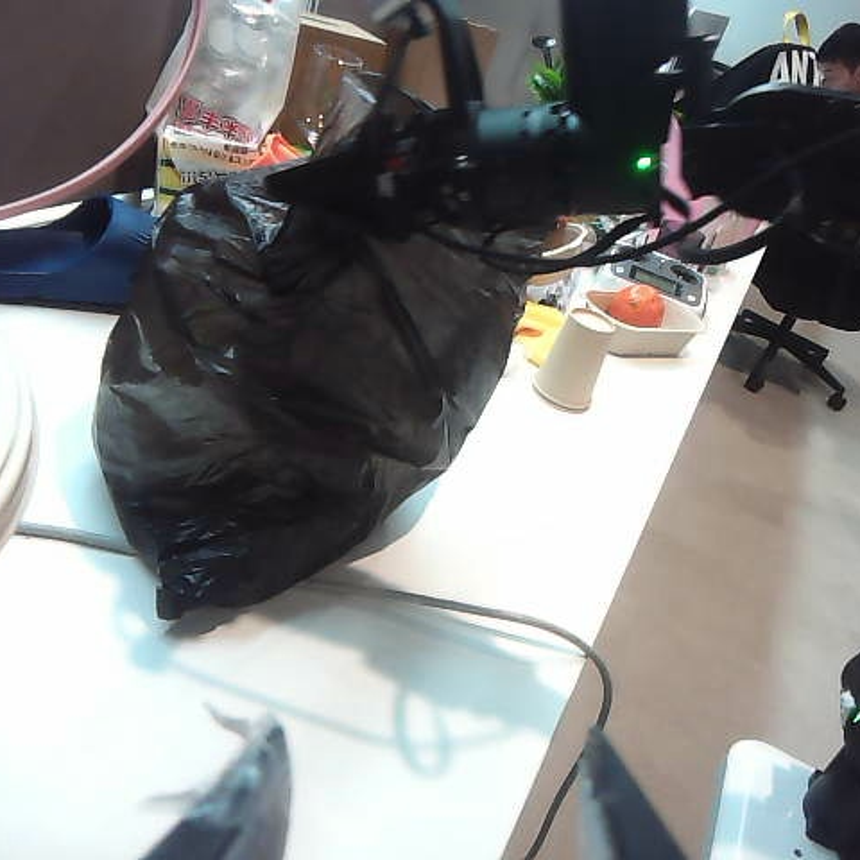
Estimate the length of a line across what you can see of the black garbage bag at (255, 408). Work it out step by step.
True size ~ 22.9 cm
Opposite edges: (109, 344), (423, 483)
Size in the image = sqrt((423 - 109)**2 + (483 - 344)**2) = 343 px
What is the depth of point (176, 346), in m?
0.514
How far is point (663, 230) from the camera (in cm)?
40.8
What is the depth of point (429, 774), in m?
0.484
